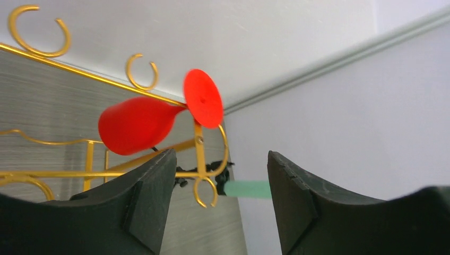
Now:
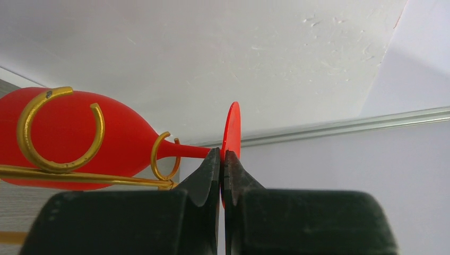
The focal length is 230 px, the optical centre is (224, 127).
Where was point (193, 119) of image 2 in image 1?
[223, 77]
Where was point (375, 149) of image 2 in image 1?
[403, 60]
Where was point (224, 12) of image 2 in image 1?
out of view
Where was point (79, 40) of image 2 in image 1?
[124, 32]
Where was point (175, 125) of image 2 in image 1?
hidden
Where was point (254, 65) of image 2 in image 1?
[254, 11]
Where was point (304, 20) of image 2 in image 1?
out of view
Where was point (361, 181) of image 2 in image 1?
[392, 95]
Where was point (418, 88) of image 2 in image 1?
out of view
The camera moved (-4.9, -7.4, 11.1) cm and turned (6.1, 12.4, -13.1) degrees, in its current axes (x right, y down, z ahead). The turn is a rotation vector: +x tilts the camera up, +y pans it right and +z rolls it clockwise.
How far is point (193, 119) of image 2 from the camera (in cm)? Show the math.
In image 1: (223, 77)
Lens distortion: small
With the camera's turn undone = (223, 77) rotated by (-6.1, -12.4, 13.1) degrees = (182, 97)
Shift in y = 97 − 119 = -22 px
Pixels from centre = 97 − 127 = -30 px
Depth = (focal length × move down − pixels from centre × move ahead) / shift = (230 × (-7.4) − (-30) × 11.1) / (-22) = (-1702 − (-333)) / (-22) = -1369 / (-22) = 62.2 cm
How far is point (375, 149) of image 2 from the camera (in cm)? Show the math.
In image 1: (403, 60)
Lens distortion: small
With the camera's turn undone = (403, 60) rotated by (-6.1, -12.4, 13.1) degrees = (338, 123)
Shift in x = 338 − 375 = -37 px
Pixels from centre = 338 − 224 = 114 px
Depth = (focal length × move right − pixels from centre × move ahead) / shift = (230 × (-4.9) − 114 × 11.1) / (-37) = (-1127 − 1265.4) / (-37) = -2392.4 / (-37) = 64.7 cm
